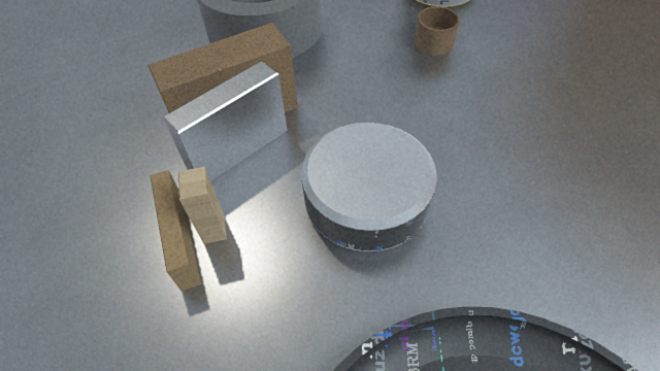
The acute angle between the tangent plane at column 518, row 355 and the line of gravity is 73 deg.
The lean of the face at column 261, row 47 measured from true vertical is 89 deg.
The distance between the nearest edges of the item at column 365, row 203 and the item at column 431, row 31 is 12.2 cm.
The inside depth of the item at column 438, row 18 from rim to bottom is 1.9 cm.
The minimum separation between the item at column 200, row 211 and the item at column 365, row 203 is 5.5 cm.
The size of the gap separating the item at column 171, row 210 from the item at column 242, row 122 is 1.4 cm.
